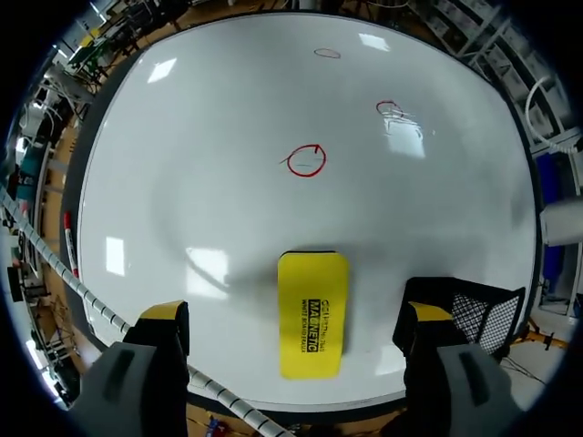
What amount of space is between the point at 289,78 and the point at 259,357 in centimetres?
28.7

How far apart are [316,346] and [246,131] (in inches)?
7.61

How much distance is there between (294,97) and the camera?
0.165 metres

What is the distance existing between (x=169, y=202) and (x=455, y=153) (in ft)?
1.057

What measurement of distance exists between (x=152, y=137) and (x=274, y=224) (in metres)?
0.182

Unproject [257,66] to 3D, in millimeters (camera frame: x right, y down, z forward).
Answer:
(-46, -187, 169)

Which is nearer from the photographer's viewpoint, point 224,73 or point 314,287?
point 314,287

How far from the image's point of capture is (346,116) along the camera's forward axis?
0.536ft

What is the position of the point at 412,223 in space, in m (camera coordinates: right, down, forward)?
(0.108, 0.001, 0.156)

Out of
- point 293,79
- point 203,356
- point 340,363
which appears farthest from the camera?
point 293,79

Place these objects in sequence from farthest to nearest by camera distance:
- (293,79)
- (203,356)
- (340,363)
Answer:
(293,79), (203,356), (340,363)

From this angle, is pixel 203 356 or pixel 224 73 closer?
pixel 203 356

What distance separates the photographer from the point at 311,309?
12.5 centimetres

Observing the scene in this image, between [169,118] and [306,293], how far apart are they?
233 millimetres

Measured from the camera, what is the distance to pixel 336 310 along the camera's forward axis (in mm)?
125

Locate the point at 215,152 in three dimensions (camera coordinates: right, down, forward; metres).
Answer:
(-0.076, -0.066, 0.161)

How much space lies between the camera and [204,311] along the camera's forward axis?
15.0 centimetres

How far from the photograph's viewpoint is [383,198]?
15.8 cm

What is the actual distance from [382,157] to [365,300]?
0.132 metres

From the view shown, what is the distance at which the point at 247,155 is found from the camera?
0.160 metres

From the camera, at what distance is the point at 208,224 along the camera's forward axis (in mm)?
156

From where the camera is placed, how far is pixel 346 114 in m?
0.164
